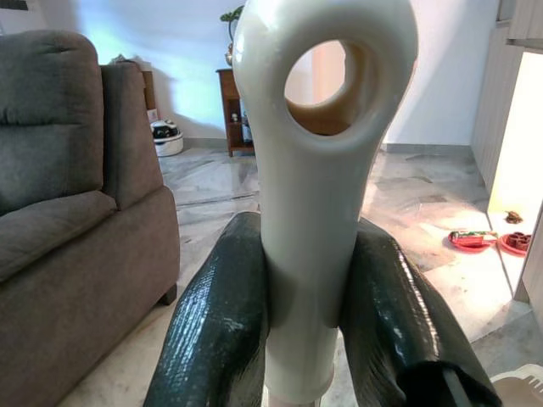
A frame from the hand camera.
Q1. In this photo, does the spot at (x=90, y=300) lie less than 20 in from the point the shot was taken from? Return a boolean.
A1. False

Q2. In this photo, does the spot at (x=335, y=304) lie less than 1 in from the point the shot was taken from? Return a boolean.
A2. False

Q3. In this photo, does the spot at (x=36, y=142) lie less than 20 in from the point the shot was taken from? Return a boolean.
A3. False

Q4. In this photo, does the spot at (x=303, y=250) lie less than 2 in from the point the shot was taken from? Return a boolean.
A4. False

